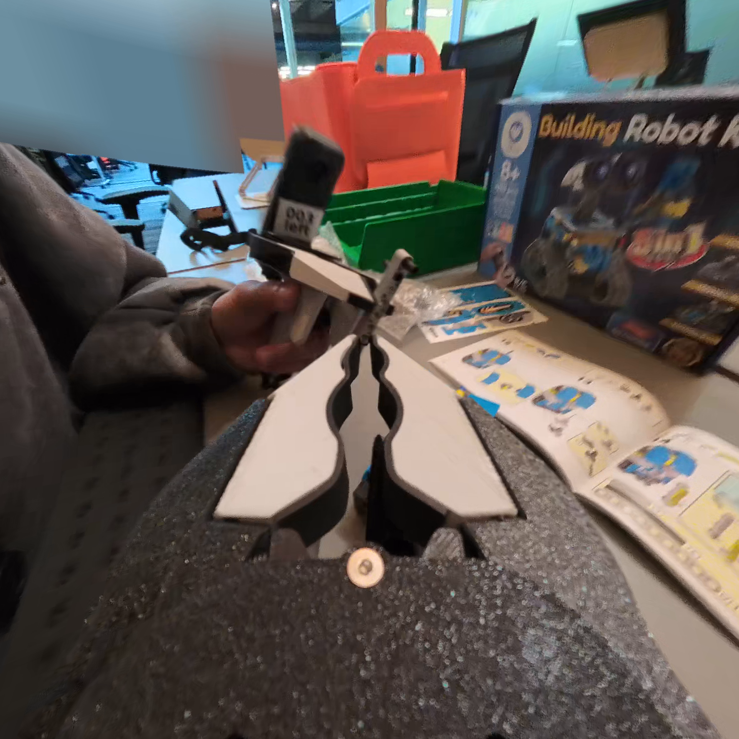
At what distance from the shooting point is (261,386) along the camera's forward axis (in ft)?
1.124

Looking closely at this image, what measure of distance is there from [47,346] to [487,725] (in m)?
0.404

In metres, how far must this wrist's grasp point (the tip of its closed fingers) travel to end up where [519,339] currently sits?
0.291

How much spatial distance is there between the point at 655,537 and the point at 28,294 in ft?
1.672

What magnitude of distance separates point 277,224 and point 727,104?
0.360m

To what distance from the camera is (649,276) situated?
322mm

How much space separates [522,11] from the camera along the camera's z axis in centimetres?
367.1

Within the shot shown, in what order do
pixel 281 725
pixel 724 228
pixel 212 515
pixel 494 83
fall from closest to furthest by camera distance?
pixel 281 725, pixel 212 515, pixel 724 228, pixel 494 83

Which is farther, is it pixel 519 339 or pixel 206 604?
pixel 519 339

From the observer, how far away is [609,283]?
1.178 feet

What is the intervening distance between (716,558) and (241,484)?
0.926 feet

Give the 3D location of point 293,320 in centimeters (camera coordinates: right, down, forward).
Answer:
(-5.3, -3.4, 21.4)

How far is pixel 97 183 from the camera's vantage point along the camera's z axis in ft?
13.406

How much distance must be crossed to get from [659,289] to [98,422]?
0.557 metres

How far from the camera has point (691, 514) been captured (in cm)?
20.6

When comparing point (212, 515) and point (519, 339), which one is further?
point (519, 339)

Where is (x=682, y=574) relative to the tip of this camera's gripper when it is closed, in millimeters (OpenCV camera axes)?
(185, 136, 30)

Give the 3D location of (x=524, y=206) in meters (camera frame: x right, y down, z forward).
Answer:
(0.206, -0.217, 0.413)

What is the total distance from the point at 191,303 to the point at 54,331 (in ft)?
0.399

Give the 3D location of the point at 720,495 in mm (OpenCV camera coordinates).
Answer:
(243, 88, 215)

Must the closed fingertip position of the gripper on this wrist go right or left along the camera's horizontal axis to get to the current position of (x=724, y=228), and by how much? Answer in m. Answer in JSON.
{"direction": "right", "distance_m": 0.300}

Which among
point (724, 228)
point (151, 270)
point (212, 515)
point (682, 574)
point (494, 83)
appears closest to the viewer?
point (212, 515)

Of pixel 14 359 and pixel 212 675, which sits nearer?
pixel 212 675

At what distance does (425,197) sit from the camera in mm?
658

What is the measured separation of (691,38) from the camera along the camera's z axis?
2.585 metres

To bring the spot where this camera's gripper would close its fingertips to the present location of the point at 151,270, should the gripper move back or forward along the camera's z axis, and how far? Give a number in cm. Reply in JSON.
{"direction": "forward", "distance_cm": 21.2}

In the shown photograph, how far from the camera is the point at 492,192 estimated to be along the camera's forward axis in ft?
1.467
